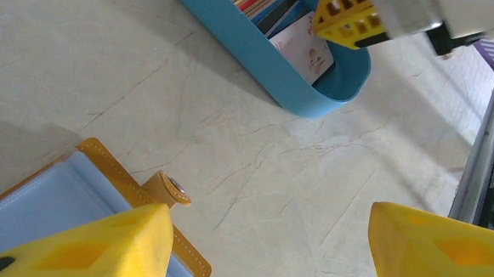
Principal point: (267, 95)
(1) Using camera axes x right, y down, z forward, what displacement in centimeters would take the gripper's fingertips to the pale pink VIP credit card?
Solution: [3.2, -7.5, 20.2]
